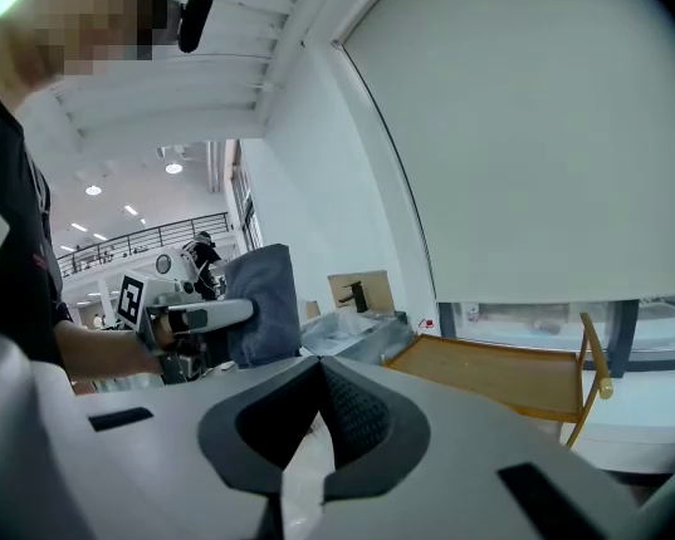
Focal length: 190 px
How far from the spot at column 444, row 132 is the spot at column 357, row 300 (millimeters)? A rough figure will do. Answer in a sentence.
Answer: The spot at column 357, row 300 and the spot at column 444, row 132 are 970 mm apart.
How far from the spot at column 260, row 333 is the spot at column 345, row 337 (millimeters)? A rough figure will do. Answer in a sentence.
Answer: The spot at column 345, row 337 and the spot at column 260, row 333 are 992 mm apart.
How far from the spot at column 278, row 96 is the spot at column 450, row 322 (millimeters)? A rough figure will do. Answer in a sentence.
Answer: The spot at column 450, row 322 and the spot at column 278, row 96 are 2411 mm apart.
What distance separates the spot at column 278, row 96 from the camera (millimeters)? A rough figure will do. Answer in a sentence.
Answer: The spot at column 278, row 96 is at a depth of 1399 mm.
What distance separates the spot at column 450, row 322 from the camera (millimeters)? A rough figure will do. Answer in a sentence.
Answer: From the lens, the spot at column 450, row 322 is about 1069 mm away.
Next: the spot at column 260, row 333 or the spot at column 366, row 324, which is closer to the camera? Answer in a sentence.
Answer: Depth-wise, of the spot at column 260, row 333 and the spot at column 366, row 324, the nearer is the spot at column 260, row 333.
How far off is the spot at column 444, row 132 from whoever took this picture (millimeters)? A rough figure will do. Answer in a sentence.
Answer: Along the camera's viewing axis, the spot at column 444, row 132 is 714 mm out.
